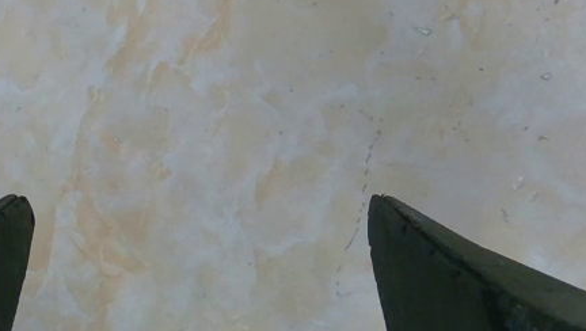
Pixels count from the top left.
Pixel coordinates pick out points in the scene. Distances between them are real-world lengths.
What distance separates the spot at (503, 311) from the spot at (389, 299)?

0.051 m.

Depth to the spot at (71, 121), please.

0.269 m.

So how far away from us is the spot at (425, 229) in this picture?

0.122 m.

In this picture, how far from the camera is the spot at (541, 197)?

0.230 m.

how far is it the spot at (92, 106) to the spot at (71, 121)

0.014 m.

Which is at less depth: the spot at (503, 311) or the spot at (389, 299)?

The spot at (503, 311).

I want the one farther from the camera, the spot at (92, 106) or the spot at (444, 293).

The spot at (92, 106).

